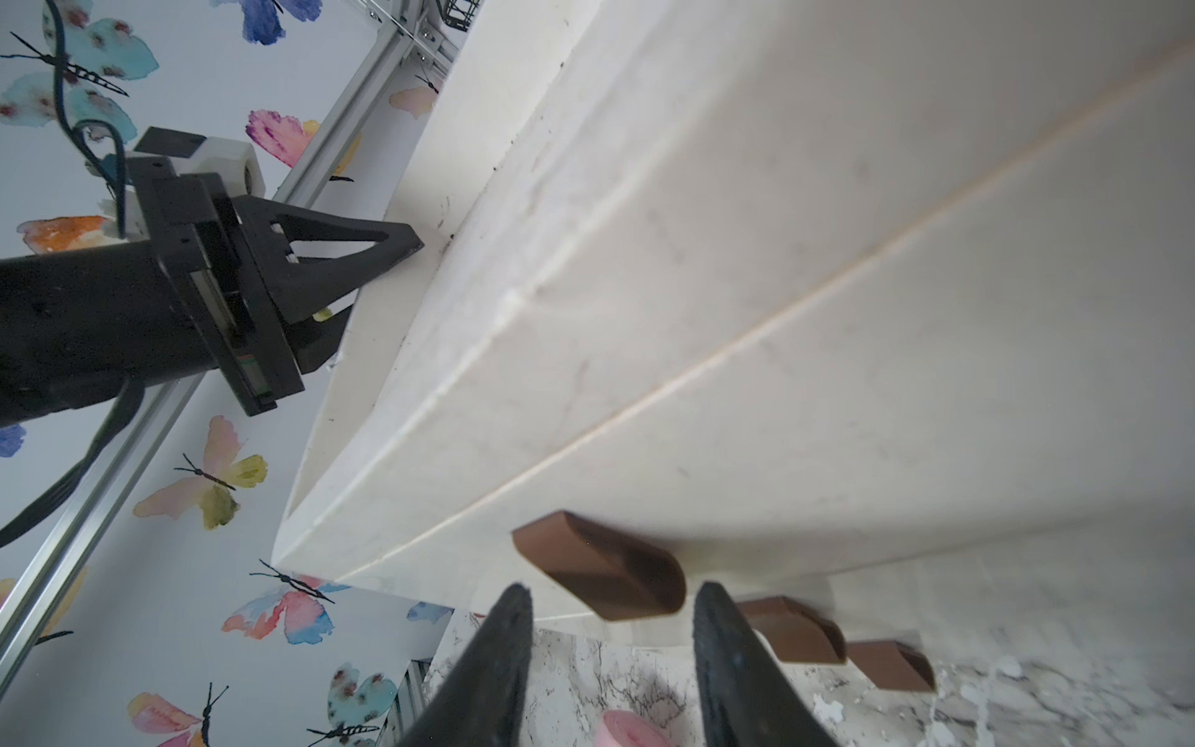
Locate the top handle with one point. (601, 562)
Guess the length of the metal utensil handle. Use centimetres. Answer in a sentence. This image doesn't seem to have a metal utensil handle in it.
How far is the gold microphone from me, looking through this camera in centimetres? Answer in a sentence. I'd need a view that shows the gold microphone, and this one doesn't.
